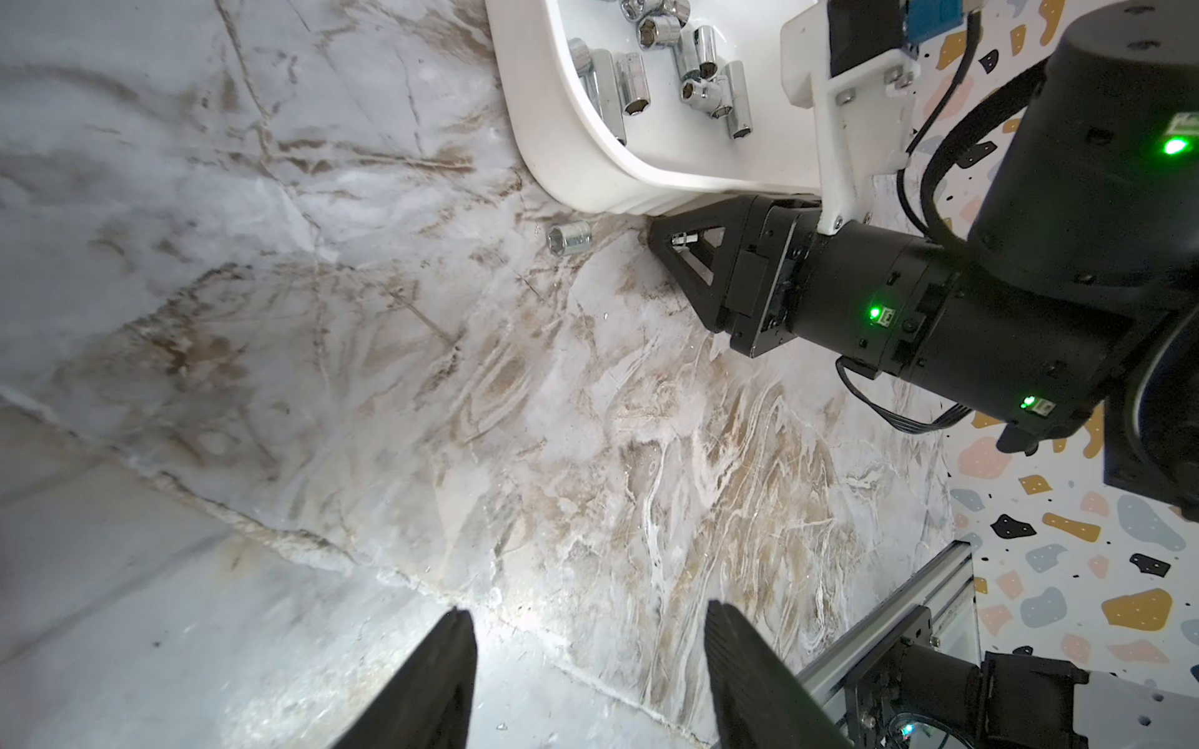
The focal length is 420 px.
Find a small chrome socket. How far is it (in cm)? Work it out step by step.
Location: (569, 238)
Endpoints: (547, 242), (591, 234)
Span in the image = sqrt((591 - 547)^2 + (242 - 234)^2) = 45 px
True span: about 2.4 cm
Depth = focal length * true span / span in the image = 420 * 2.4 / 45 = 22.4 cm
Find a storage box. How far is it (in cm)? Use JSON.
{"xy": [552, 130], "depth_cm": 17.8}
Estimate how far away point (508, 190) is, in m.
0.214
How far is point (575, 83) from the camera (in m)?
0.157
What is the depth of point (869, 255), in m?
0.177
